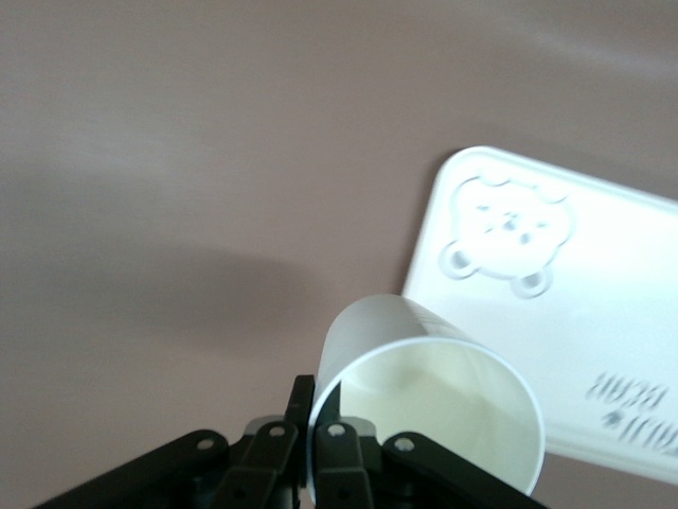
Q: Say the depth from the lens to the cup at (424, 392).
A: Maybe 0.214m.
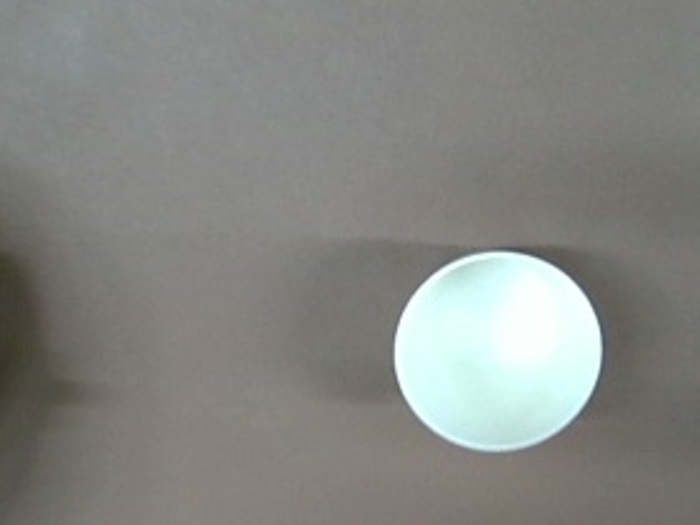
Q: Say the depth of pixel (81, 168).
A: Maybe 0.451m.
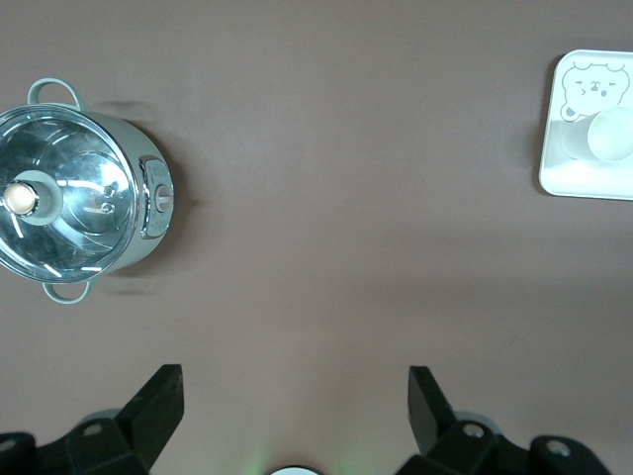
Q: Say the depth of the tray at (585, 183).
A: Maybe 0.609m.
